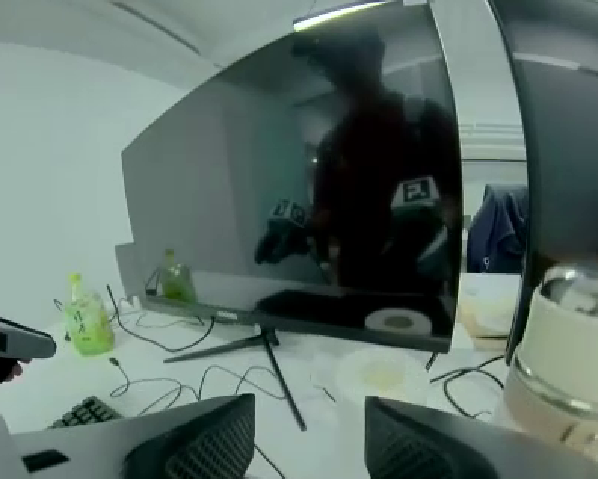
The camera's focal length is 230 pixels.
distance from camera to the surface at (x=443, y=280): 187 mm
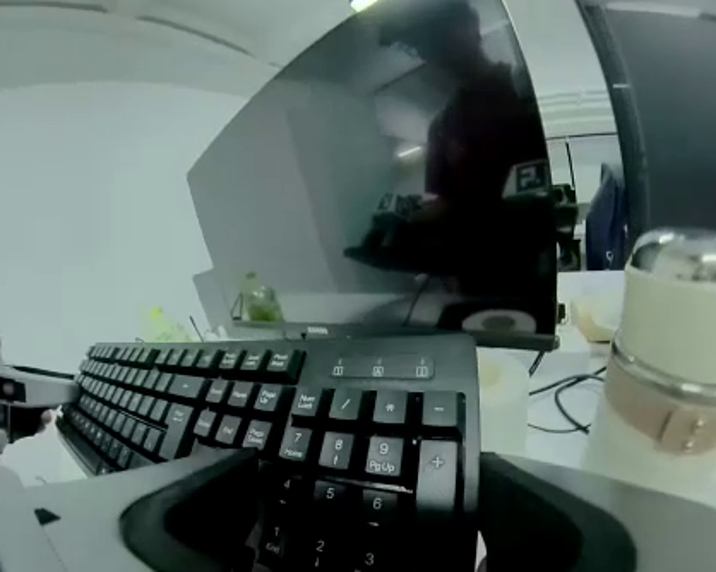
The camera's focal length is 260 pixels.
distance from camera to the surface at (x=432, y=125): 210 mm
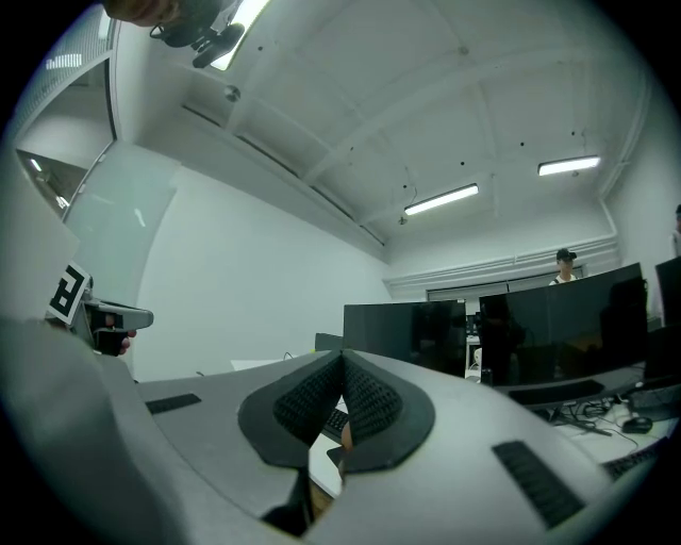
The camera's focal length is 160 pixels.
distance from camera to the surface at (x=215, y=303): 1343 mm
